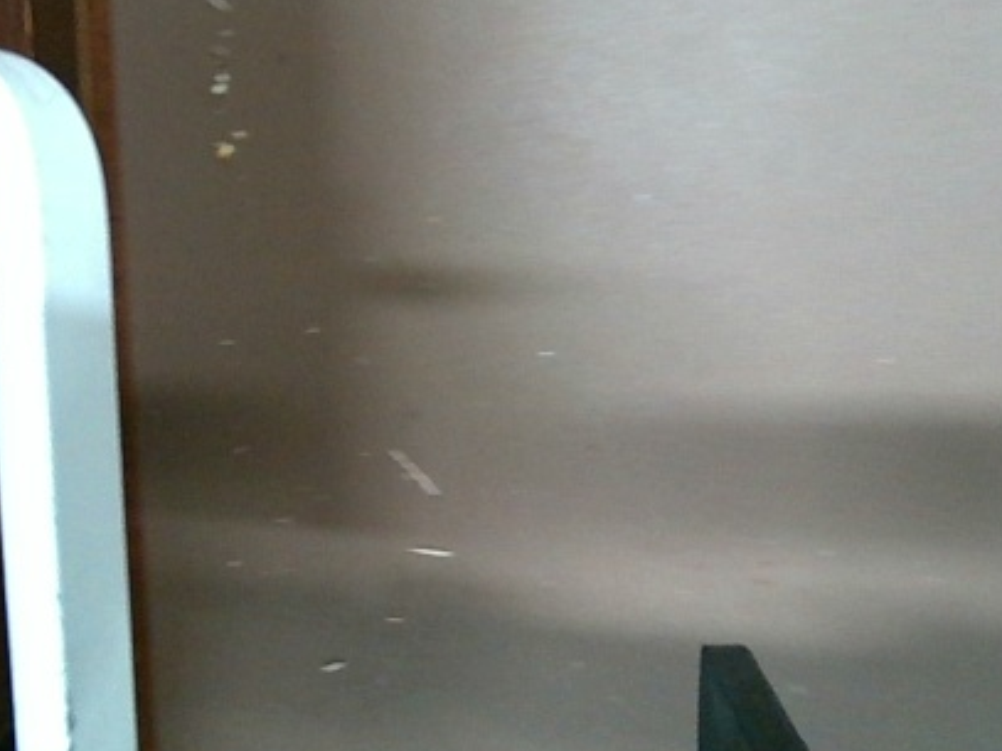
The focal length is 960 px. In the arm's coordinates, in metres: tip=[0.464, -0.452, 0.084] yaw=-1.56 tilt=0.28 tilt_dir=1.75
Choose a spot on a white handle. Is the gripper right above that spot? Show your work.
White handle: pixel (20, 126)
Spot straight below the gripper: (537, 512)
Offset right in the image ≈ -0.022 m
Offset up in the image ≈ 0.091 m
Image right, in the arm's axes = (cos(yaw), sin(yaw)) = (cos(-1.56), sin(-1.56)) = (0.011, -1.000)
Image up, in the arm's axes = (-sin(yaw), cos(yaw)) = (1.000, 0.011)
Move = offset right × image right + offset up × image up = -0.022 × (0.011, -1.000) + 0.091 × (1.000, 0.011) = (0.091, 0.023) m
Goal = tip + move = (0.464, -0.452) + (0.091, 0.023) = (0.555, -0.429) m
Distance to move = √(0.091² + 0.023²) = 0.094 m
Lined up (within 0.02 m)? 0.094 ≥ 0.02, so no
